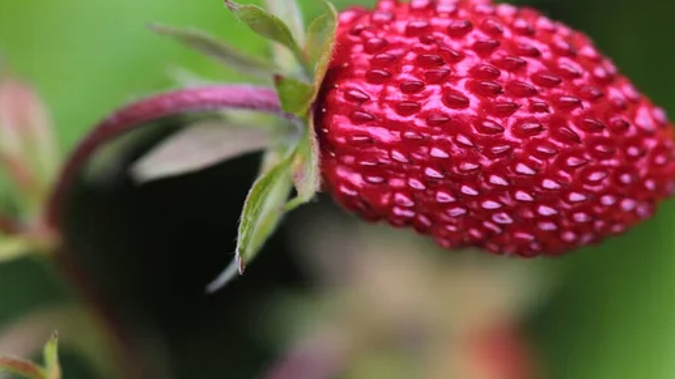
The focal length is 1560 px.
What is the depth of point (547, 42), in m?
0.076
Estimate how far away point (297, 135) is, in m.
0.076
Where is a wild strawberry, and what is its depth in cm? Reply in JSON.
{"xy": [420, 126], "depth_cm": 7.3}
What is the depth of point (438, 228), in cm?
7.6
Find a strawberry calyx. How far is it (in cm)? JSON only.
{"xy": [293, 101], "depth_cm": 7.3}
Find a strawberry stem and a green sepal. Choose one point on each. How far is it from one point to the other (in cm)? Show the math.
Strawberry stem: pixel (148, 116), depth ~ 7.7 cm
Green sepal: pixel (203, 148), depth ~ 7.8 cm
Gap across the image ~ 0.3 cm
Depth gap = 7.8 - 7.7 = 0.1 cm
Straight-line distance = sqrt(gap across the image**2 + depth gap**2) = sqrt(0.3**2 + 0.1**2) = 0.3 cm
